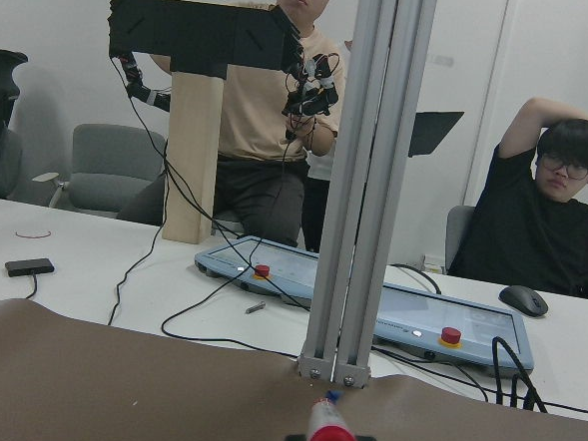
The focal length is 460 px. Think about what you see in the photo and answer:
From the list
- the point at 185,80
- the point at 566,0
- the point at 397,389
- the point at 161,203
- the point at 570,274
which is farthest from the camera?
the point at 566,0

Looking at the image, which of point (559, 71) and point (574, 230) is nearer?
point (574, 230)

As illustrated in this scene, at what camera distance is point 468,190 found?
7.593 ft

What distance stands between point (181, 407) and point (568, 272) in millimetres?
1382

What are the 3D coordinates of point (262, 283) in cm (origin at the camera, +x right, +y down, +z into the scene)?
(-6.0, 12.0, 87.5)

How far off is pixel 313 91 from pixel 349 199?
2.687 ft

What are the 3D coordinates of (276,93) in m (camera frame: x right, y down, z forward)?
(-0.057, -0.408, 1.480)

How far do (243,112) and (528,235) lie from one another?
989mm

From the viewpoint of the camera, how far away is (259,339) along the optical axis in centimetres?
73.5

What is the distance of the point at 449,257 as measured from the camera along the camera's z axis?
1.627 metres

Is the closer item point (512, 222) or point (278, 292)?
point (278, 292)

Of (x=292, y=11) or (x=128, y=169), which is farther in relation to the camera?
(x=128, y=169)

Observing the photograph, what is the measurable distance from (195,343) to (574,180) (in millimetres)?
1347

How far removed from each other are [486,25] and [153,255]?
191.6cm

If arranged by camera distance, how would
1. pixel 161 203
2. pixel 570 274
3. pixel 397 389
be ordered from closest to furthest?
1. pixel 397 389
2. pixel 161 203
3. pixel 570 274

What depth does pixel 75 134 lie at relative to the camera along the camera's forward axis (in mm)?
2268

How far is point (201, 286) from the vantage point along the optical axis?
0.896m

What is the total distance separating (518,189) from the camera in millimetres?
1508

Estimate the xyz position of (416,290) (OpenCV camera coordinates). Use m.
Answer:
(0.246, 0.141, 0.928)

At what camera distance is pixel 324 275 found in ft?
1.398

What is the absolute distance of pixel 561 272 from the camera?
1.413 meters

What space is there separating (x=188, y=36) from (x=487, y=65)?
1.666 m

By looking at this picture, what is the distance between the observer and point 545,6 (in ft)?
6.853
